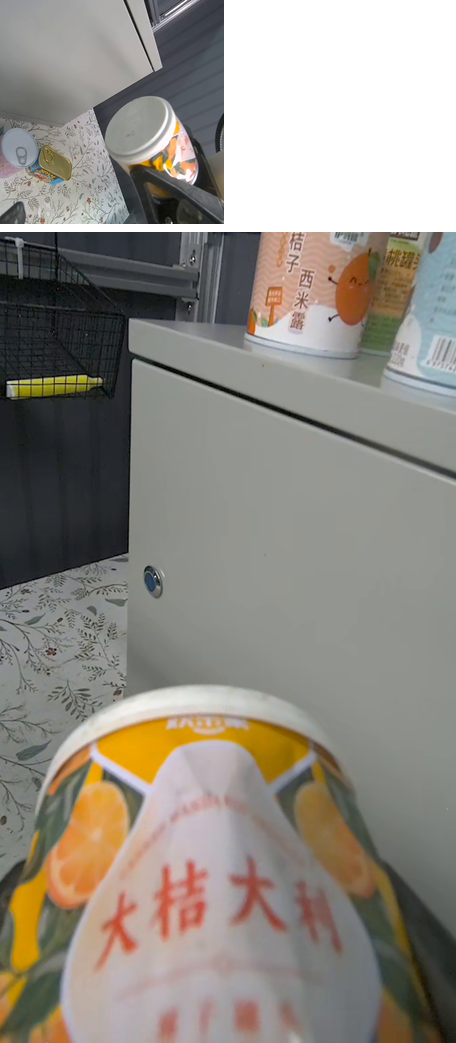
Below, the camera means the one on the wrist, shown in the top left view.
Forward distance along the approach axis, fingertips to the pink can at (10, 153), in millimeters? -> Roughly 160 mm
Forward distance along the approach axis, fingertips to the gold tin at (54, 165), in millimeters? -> Roughly 222 mm
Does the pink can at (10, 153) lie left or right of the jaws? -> Left
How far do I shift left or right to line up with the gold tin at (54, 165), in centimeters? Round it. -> Left by 11 cm
